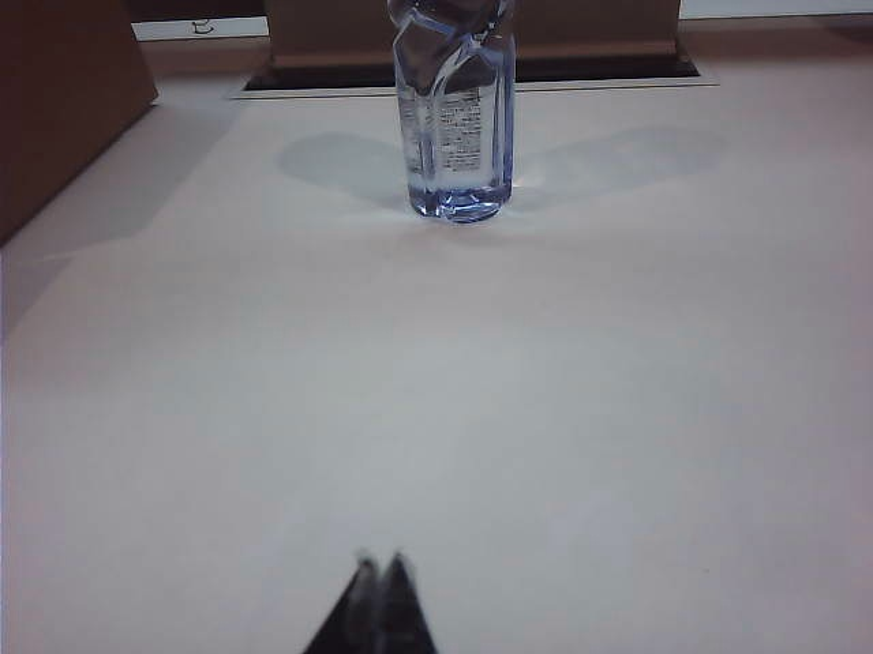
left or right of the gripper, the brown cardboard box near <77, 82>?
left
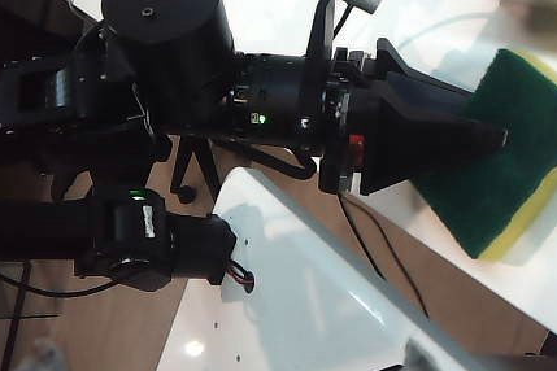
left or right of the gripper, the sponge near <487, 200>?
right
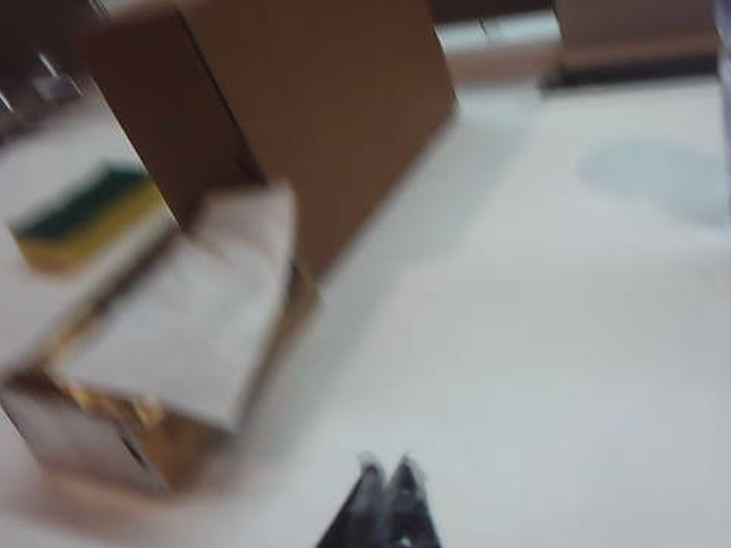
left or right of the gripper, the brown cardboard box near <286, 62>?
left
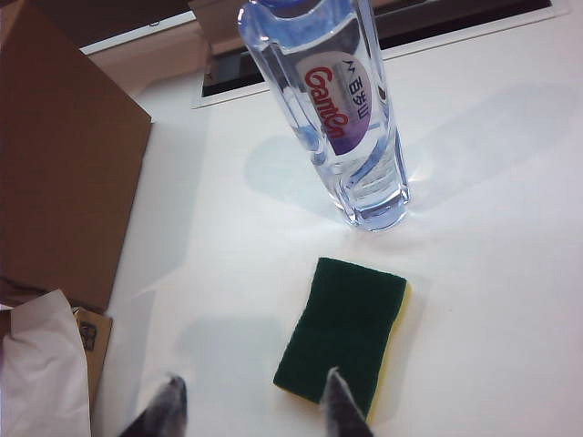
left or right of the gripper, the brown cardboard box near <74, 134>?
left
